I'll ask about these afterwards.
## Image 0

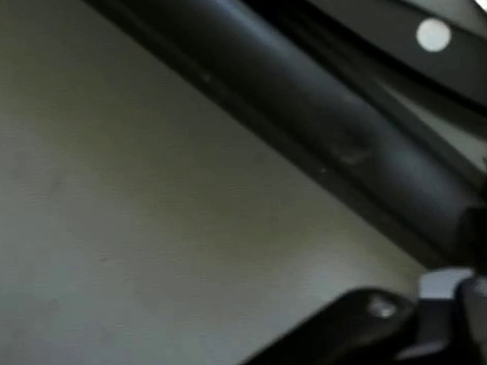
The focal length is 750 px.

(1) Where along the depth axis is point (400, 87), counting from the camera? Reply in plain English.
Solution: It's about 16.8 cm away.
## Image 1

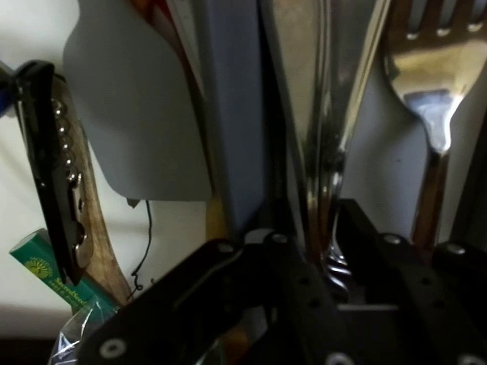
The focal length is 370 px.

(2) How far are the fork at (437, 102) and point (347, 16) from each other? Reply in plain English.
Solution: Around 5.6 cm.
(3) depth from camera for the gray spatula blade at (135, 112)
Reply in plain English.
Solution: Its depth is about 16.5 cm.
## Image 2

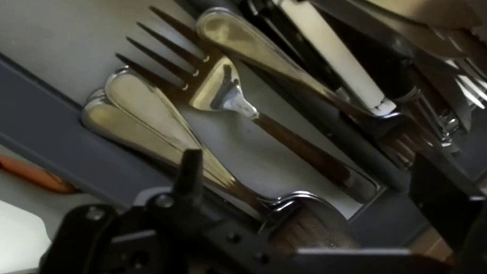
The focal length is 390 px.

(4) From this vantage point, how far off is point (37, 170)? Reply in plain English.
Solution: The depth is 24.2 cm.
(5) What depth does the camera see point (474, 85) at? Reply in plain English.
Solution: About 28.0 cm from the camera.
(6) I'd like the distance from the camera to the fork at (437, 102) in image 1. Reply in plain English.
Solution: Close to 14.6 cm.
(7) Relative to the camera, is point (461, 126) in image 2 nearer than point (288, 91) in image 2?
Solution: no
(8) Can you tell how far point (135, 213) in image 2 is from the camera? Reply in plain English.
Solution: It's 11.7 cm away.
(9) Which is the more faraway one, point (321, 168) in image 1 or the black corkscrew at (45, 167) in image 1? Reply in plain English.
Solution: The black corkscrew at (45, 167) in image 1 sits farther back.
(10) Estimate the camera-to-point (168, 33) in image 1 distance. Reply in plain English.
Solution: Its depth is about 15.0 cm.
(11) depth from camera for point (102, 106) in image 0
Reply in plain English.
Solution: It's about 17.0 cm away.
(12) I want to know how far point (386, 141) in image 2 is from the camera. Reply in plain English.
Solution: Roughly 27.4 cm from the viewpoint.
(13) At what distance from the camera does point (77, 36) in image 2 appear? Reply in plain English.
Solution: That's 20.9 cm.
